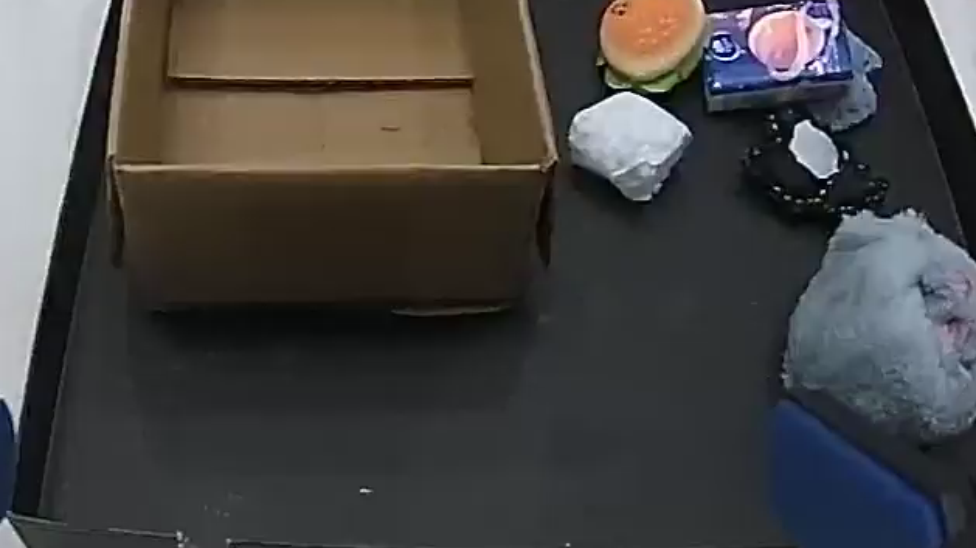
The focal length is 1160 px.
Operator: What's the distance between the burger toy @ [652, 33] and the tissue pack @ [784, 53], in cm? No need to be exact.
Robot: Roughly 6 centimeters.
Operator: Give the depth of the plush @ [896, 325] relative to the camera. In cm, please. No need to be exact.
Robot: The depth is 39 centimeters.
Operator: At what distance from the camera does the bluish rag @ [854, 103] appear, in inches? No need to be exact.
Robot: It's roughly 21 inches from the lens.
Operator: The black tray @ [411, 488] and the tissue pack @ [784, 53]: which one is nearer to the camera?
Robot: The closer one is the black tray.
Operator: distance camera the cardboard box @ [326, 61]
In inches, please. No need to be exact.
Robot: Maybe 21 inches.
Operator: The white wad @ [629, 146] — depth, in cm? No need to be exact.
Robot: About 48 centimeters from the camera.
